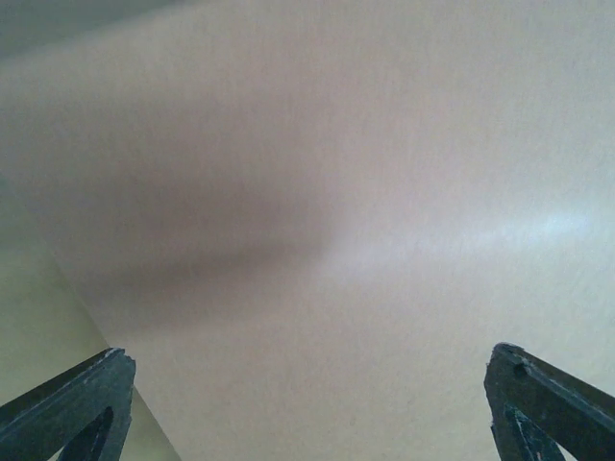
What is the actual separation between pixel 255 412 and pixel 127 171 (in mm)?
162

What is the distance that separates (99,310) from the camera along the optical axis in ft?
0.663

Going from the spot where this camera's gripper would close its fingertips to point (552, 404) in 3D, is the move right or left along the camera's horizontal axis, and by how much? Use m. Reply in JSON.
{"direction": "right", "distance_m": 0.045}

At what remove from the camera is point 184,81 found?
25.4 centimetres

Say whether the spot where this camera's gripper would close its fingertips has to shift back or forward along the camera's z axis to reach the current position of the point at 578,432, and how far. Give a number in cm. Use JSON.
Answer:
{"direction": "back", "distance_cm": 3.2}

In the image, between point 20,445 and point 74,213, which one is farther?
point 74,213

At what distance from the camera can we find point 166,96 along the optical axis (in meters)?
0.248

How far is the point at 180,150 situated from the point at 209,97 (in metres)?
0.045

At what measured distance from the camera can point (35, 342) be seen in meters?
0.188

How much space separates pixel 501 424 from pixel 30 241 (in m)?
0.225

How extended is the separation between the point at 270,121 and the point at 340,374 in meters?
0.177

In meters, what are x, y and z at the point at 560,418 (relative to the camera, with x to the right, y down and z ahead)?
(0.046, 0.033, 0.067)

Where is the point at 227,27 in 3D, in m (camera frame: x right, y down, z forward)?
(-0.054, -0.142, 0.256)

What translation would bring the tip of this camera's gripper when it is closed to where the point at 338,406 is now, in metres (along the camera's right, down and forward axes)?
(0.020, 0.076, 0.144)

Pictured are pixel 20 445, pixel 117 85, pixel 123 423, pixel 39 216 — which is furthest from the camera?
pixel 117 85

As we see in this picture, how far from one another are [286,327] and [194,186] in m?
0.107

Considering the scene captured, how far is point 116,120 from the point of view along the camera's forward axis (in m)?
0.231

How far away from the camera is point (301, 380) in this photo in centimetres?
23.5

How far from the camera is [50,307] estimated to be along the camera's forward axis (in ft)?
0.636

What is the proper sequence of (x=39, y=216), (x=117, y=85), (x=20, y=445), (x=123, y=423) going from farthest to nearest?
(x=117, y=85) → (x=39, y=216) → (x=123, y=423) → (x=20, y=445)

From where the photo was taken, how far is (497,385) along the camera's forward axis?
0.089m

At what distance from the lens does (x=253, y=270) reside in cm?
24.0

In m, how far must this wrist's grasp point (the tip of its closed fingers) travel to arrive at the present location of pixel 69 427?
0.052

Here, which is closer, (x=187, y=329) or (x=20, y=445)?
(x=20, y=445)

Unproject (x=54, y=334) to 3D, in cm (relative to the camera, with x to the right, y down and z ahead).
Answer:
(-12.9, 5.1, 19.2)

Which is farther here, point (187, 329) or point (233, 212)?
point (233, 212)
